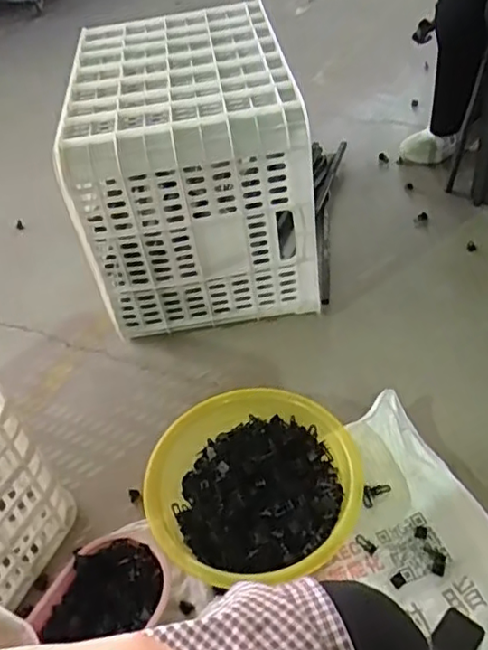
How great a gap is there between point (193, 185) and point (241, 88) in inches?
9.61

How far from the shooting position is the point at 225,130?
0.96m

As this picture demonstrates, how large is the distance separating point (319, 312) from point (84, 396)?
1.543 ft

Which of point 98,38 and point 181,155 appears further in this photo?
point 98,38

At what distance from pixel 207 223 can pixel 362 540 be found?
550 millimetres

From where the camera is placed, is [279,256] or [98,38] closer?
[279,256]

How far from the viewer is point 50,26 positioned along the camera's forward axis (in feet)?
8.34

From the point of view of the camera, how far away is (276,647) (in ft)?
1.19

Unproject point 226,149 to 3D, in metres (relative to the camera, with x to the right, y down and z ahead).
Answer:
(-0.027, -0.274, 0.957)

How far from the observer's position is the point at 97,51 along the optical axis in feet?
4.24

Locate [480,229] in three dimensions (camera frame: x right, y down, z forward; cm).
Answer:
(53.0, -21.5, 135.9)

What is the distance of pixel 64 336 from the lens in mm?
1260

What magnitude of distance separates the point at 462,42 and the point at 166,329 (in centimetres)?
91.7

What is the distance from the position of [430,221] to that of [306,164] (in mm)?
538

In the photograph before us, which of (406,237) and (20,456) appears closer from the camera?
(20,456)

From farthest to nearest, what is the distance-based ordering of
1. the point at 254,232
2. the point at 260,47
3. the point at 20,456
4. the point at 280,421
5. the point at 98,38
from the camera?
the point at 98,38
the point at 260,47
the point at 254,232
the point at 280,421
the point at 20,456

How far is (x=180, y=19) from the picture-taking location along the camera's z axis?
132.5 centimetres

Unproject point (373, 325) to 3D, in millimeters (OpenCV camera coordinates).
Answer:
(252, 0, 1189)

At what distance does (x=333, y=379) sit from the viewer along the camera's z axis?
1.12 metres

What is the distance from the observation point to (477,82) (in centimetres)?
139.4

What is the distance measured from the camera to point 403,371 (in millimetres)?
1125

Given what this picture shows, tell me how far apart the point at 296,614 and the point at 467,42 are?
52.59 inches

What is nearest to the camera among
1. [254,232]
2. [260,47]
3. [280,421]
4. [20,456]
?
[20,456]
